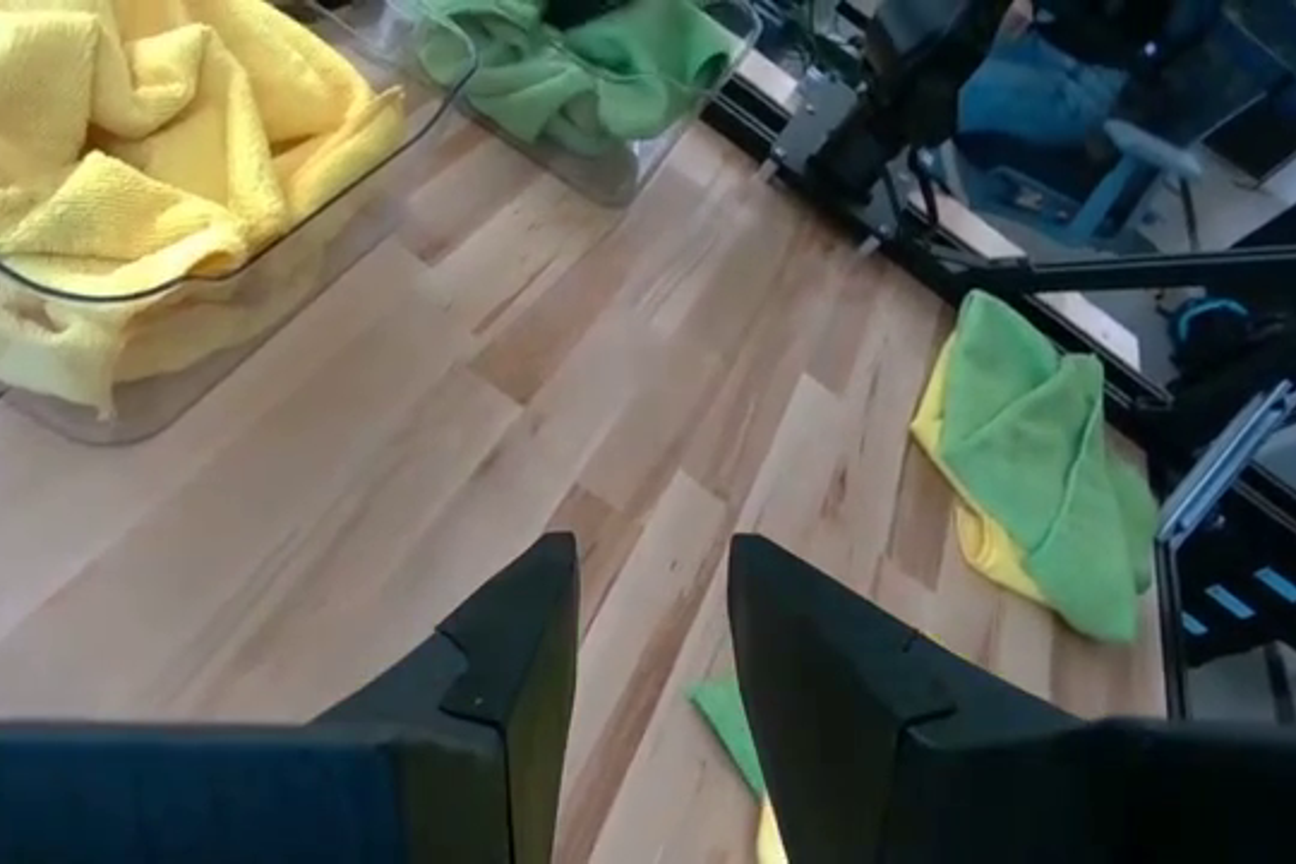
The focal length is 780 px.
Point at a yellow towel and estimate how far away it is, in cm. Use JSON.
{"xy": [123, 133], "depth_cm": 28.4}
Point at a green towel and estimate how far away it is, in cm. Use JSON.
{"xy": [1069, 500], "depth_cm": 53.3}
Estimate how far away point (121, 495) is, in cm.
31.0
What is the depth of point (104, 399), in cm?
29.3
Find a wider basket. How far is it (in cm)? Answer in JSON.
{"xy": [380, 39], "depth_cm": 53.8}
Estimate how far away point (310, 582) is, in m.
0.32
